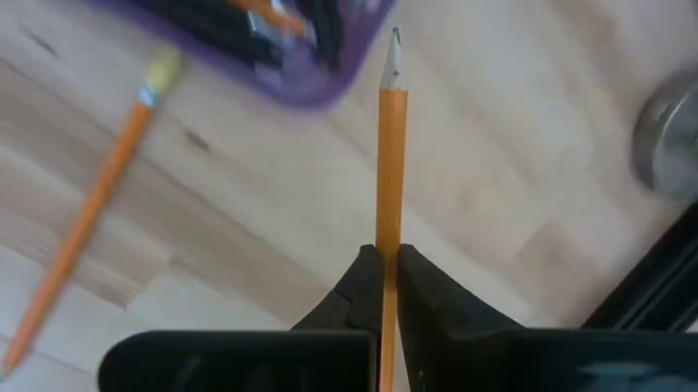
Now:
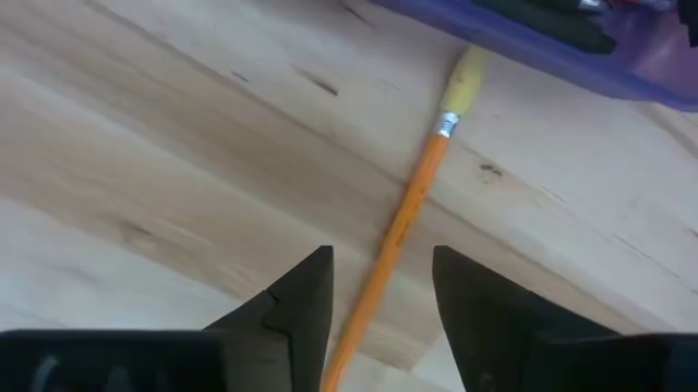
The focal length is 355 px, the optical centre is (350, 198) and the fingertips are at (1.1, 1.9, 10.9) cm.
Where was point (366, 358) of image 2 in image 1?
[85, 291]
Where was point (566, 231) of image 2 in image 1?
[268, 204]
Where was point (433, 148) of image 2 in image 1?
[137, 112]
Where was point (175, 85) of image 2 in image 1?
out of view
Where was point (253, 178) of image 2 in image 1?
out of view
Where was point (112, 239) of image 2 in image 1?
out of view
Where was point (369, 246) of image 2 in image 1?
[85, 186]
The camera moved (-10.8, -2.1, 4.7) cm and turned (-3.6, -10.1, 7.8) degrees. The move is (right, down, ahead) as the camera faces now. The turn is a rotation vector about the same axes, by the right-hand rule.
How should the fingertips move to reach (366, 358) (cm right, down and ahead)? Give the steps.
Match in image 1: (85, 291)
Lens distortion: small
Corrected for the turn = (85, 291) rotated by (3.6, 10.1, -7.8) degrees = (186, 286)
Shift in x = 186 − 366 = -180 px
Pixels from centre = 186 − 350 = -164 px
Depth = (focal length × move right − pixels from centre × move ahead) / shift = (355 × (-10.8) − (-164) × 4.7) / (-180) = (-3834 − (-770.8)) / (-180) = -3063.2 / (-180) = 17.0 cm
Right of the camera = (x − centre x) × depth / focal length = (366 − 350) × 17.0 / 355 = 0.8 cm
Down from the camera = (y − centre y) × depth / focal length = (358 − 198) × 17.0 / 355 = 7.7 cm
Offset = (right, down, depth) − fingertips = (0.8, 7.7, 17.0) − (1.1, 1.9, 10.9) = (-0.3, 5.8, 6.1) cm
If I closed now, would that point be between the fingertips? no
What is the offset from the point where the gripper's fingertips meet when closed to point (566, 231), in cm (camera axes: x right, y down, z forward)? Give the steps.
Match in image 1: (268, 204)
Lens distortion: small
Corrected for the turn = (268, 204) rotated by (3.6, 10.1, -7.8) degrees = (332, 188)
Shift in x = 332 − 566 = -234 px
Pixels from centre = 332 − 350 = -18 px
Depth = (focal length × move right − pixels from centre × move ahead) / shift = (355 × (-10.8) − (-18) × 4.7) / (-234) = (-3834 − (-84.6)) / (-234) = -3749.4 / (-234) = 16.0 cm
Right of the camera = (x − centre x) × depth / focal length = (566 − 350) × 16.0 / 355 = 9.7 cm
Down from the camera = (y − centre y) × depth / focal length = (231 − 198) × 16.0 / 355 = 1.5 cm
Offset = (right, down, depth) − fingertips = (9.7, 1.5, 16.0) − (1.1, 1.9, 10.9) = (8.6, -0.4, 5.1) cm
If I closed now, would that point be between the fingertips? no
